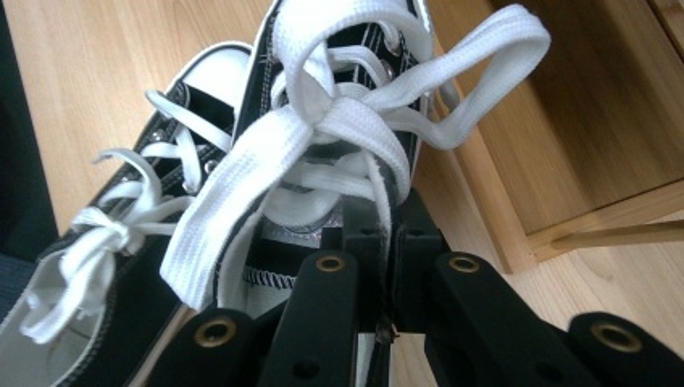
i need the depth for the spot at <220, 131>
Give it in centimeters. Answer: Around 20.2 cm.
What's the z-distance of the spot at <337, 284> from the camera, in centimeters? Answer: The camera is 6.8 cm from the spot at <337, 284>.
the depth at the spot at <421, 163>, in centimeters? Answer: I'd say 26.2 cm.
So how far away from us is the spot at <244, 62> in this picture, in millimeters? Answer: 223 mm from the camera.
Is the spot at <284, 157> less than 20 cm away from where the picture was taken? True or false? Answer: True.
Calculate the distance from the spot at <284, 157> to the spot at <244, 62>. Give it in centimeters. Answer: Approximately 16.7 cm.
